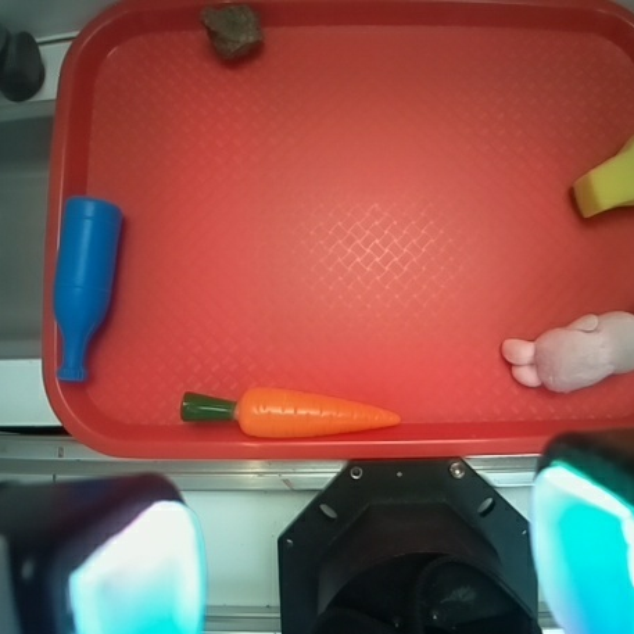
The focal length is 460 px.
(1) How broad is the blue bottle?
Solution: 3.1 centimetres.
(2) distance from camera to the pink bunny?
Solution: 25.2 centimetres.
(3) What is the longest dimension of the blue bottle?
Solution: 10.9 centimetres.
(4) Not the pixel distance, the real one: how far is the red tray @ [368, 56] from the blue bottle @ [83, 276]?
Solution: 22.6 centimetres.
